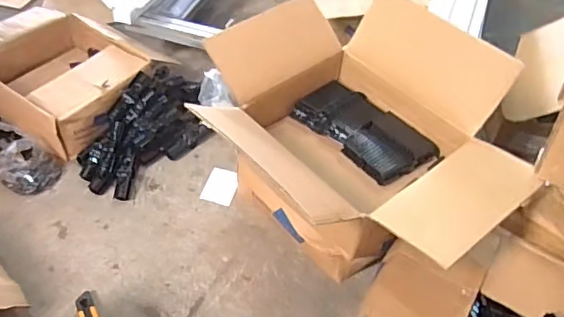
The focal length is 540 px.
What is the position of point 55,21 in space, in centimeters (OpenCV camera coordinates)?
(-56.8, -34.6, 132.5)

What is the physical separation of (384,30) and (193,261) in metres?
0.566

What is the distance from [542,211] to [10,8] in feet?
5.109

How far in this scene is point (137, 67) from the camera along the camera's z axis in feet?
4.037

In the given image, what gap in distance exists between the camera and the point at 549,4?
1.915 m

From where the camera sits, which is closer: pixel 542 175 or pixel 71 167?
pixel 542 175

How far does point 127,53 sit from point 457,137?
77.1 centimetres

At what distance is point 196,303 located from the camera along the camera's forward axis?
38.18 inches

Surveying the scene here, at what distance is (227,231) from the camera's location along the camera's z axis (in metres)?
1.097

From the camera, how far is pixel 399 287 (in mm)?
887

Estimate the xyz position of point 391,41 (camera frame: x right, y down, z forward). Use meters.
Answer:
(0.201, -0.215, 1.043)

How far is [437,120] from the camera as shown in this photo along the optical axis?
1001 mm

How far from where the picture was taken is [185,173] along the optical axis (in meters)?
1.188

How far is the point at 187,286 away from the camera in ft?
3.240

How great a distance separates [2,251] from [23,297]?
6.26 inches

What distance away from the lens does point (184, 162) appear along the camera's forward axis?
120.9 cm

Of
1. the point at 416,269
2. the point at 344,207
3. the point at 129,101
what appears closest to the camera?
the point at 344,207

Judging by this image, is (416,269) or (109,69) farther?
(109,69)

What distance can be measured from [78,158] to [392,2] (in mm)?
725

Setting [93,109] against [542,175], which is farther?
[93,109]

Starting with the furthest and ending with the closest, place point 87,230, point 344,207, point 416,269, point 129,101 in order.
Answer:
1. point 129,101
2. point 87,230
3. point 416,269
4. point 344,207

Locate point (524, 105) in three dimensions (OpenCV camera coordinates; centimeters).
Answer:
(54.3, -11.7, 129.2)

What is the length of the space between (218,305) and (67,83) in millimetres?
619
